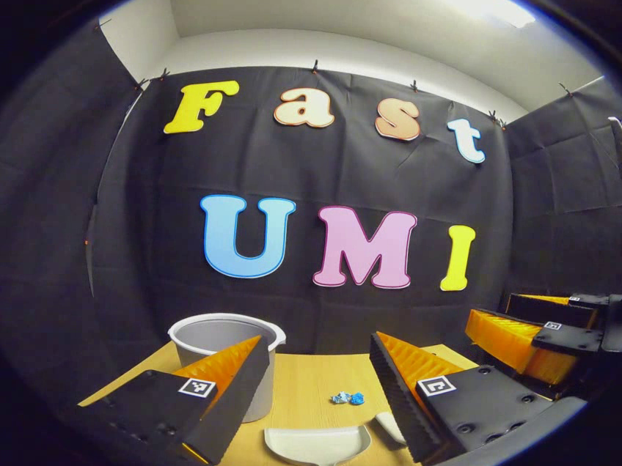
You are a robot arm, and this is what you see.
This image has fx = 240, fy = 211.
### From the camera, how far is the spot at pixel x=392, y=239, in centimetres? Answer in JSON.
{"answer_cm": 69.2}

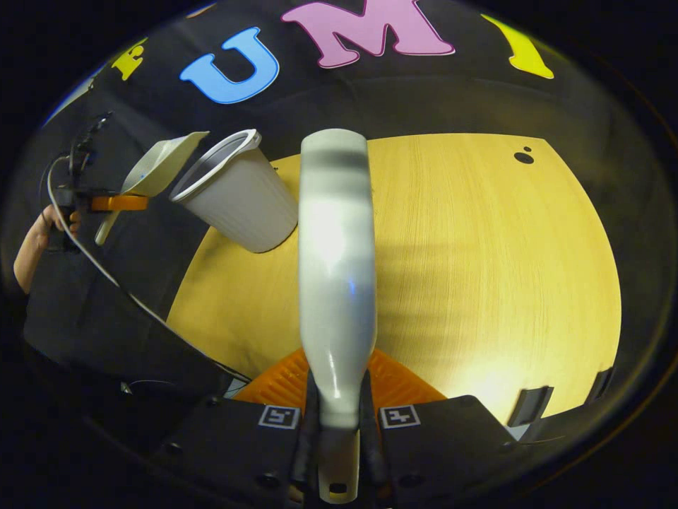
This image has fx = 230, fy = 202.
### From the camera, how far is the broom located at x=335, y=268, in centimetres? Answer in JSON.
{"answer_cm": 9.8}

